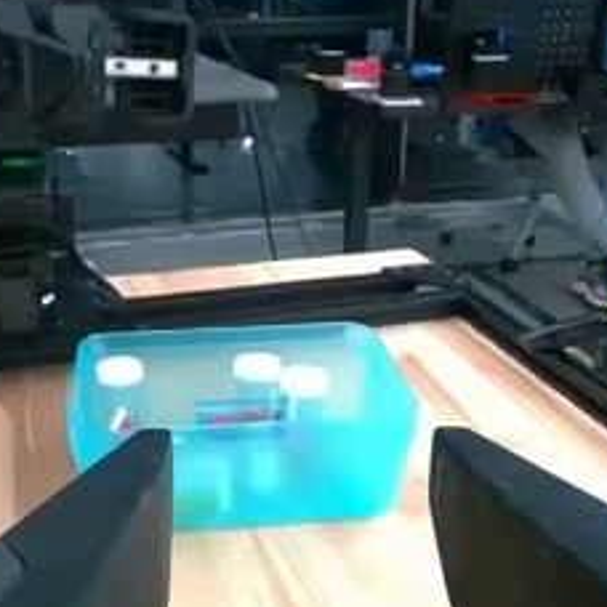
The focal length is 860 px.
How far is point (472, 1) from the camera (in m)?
2.203
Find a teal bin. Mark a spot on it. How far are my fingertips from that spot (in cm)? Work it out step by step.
Where the fingertips would meet: at (316, 460), depth ≈ 10.9 cm
Teal bin: at (283, 403), depth ≈ 46.9 cm
Forward = object depth - fingertip depth = 46.9 - 10.9 = 36.0 cm
Right of the fingertips ≈ 1.7 cm
Down from the fingertips ≈ 3.0 cm
Total distance = √(forward² + right² + down²) = √(36.0² + 1.7² + 3.0²) = 36.2 cm
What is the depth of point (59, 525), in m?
0.076
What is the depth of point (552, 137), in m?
2.938
